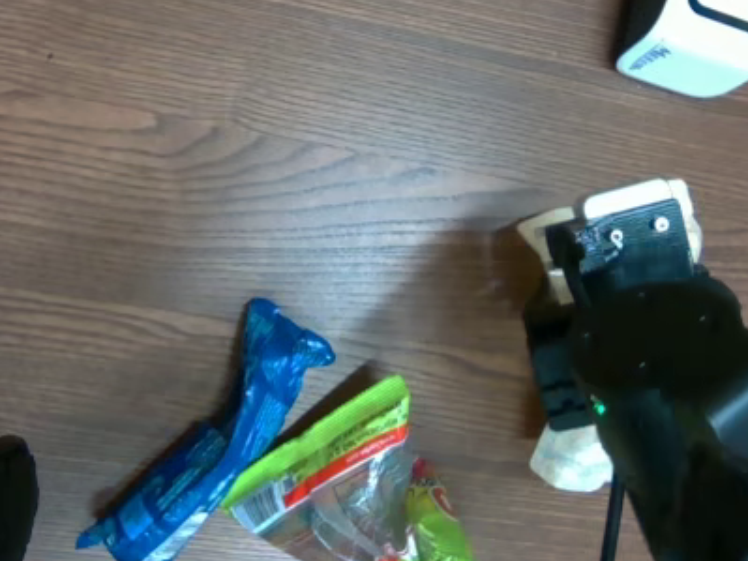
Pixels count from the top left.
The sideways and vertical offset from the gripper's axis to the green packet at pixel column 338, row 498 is 0.2 in to the left and 8.0 in down.
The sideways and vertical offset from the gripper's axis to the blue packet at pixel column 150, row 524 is 4.4 in to the left and 8.4 in down.
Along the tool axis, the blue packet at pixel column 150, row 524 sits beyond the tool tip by 6.7 in.
